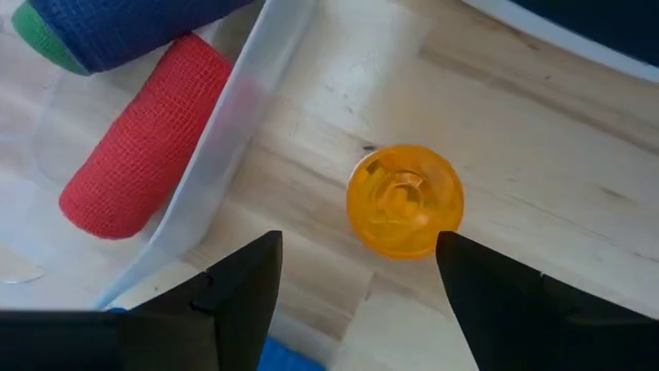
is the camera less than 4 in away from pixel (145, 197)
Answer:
no
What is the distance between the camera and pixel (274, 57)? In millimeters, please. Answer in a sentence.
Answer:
From where the picture was taken, pixel (274, 57) is about 176 mm away.
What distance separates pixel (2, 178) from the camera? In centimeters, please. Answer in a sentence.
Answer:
The distance between the lens and pixel (2, 178) is 20.9 cm.
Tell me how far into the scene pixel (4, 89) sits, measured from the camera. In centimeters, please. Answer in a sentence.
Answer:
In camera coordinates, pixel (4, 89) has a depth of 20.7 cm.
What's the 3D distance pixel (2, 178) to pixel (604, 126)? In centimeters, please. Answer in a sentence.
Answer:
The distance of pixel (2, 178) from pixel (604, 126) is about 34.5 cm.
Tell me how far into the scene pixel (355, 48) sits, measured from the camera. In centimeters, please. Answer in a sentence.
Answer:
Relative to the camera, pixel (355, 48) sits at a depth of 17.5 cm.
